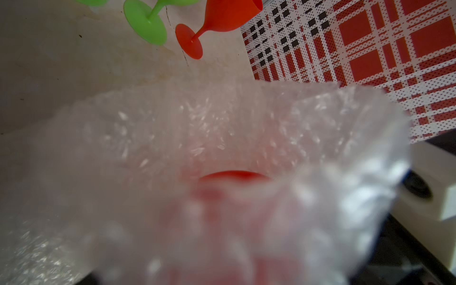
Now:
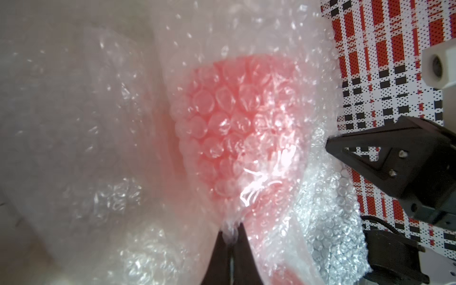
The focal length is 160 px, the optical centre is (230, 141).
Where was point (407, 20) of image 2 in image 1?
[310, 69]
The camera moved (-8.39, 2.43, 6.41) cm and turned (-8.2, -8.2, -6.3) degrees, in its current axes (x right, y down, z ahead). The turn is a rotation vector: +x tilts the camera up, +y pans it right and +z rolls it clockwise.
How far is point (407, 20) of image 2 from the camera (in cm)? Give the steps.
Same point in image 1: (310, 69)
Lens distortion: small, but non-square pixels can throw off triangulation
Estimated depth: about 43.7 cm
